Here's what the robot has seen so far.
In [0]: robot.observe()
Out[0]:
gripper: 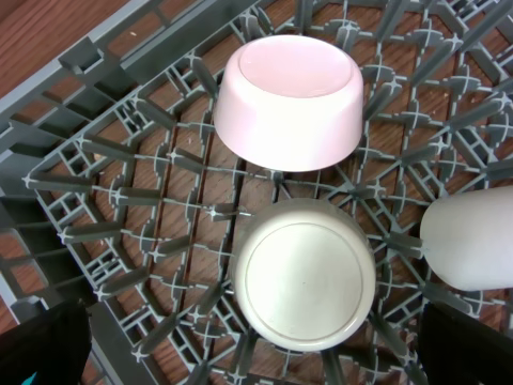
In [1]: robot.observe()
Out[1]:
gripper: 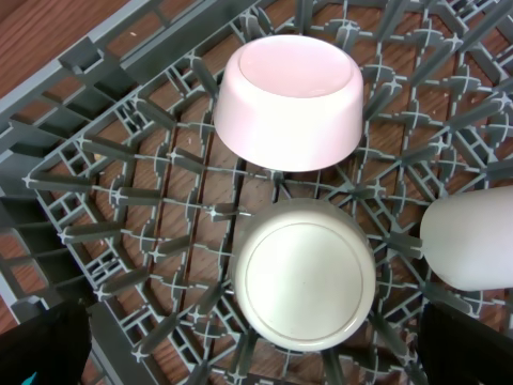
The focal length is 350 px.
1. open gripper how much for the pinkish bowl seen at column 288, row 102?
10.0 centimeters.
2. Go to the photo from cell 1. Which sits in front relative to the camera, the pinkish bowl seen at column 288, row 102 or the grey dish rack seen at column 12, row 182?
The pinkish bowl.
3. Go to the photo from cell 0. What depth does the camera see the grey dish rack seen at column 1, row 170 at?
30.8 centimeters.
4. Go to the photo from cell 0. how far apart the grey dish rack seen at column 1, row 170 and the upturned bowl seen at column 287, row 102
26.6 centimeters.
